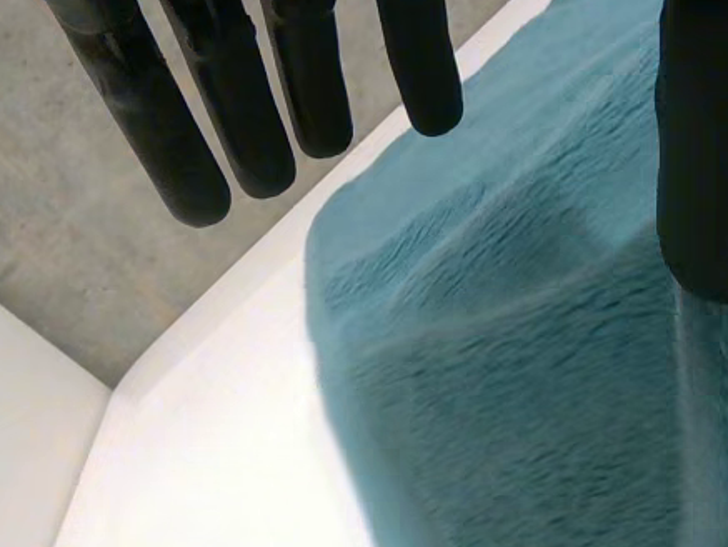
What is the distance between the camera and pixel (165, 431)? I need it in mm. 400 millimeters
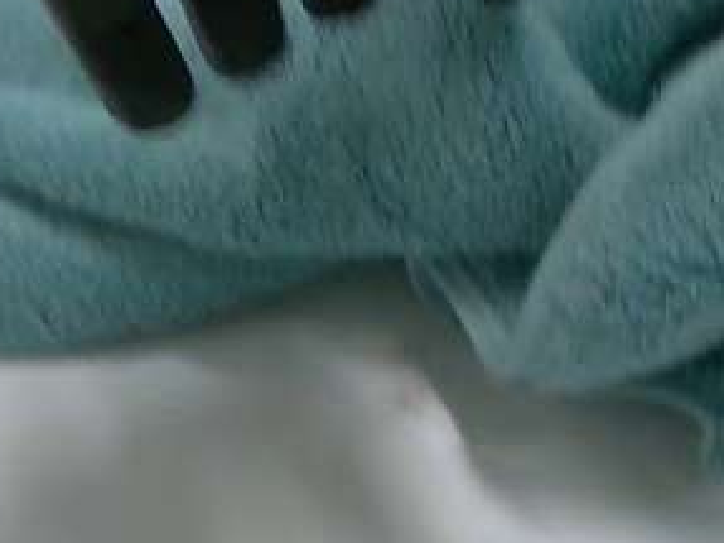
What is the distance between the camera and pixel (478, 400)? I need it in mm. 228 millimeters
